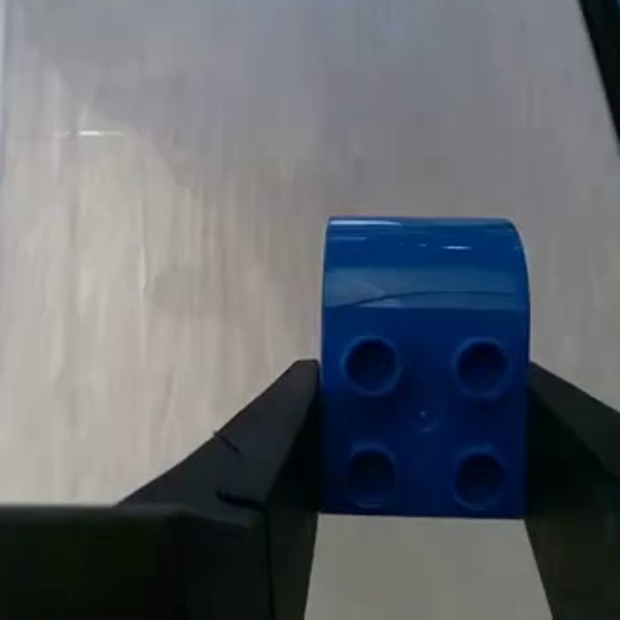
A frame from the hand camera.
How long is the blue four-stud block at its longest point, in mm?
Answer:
43 millimeters.
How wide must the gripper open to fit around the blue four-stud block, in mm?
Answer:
29 millimeters.
